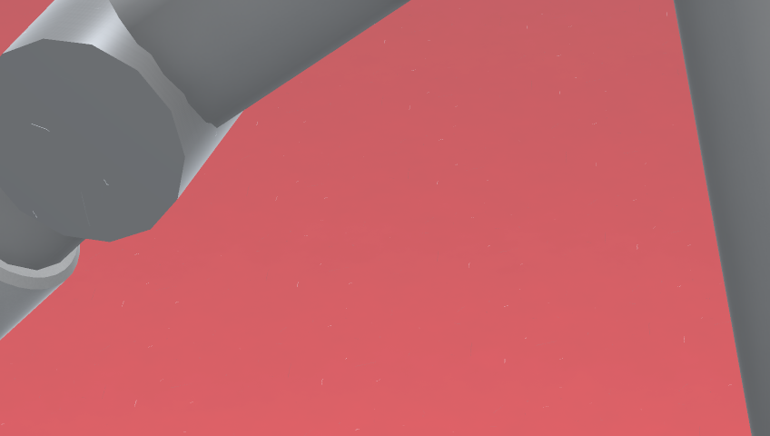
Give the depth of the spot at [672, 434] relative to the camera. Reply in plain English. -> It's 243 centimetres away.
Find the depth of the spot at [241, 130]. Reply in plain English. -> Approximately 304 centimetres.
the depth at the spot at [577, 251]? Reply in plain English. -> It's roughly 275 centimetres from the lens.
